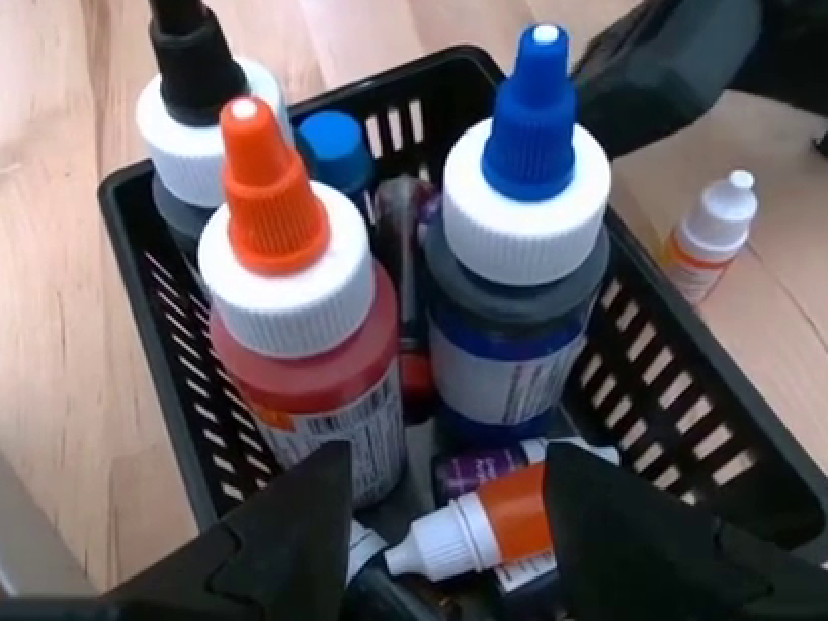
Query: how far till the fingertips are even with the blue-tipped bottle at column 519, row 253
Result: approx. 0.007 m
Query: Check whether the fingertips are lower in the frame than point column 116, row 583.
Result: no
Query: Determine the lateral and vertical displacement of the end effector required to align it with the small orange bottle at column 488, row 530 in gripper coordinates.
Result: 0.011 m right, 0.030 m down
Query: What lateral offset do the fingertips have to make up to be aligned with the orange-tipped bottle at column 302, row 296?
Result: 0.023 m left
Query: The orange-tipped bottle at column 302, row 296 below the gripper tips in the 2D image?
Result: no
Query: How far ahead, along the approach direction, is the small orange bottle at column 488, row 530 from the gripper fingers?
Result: approx. 0.027 m
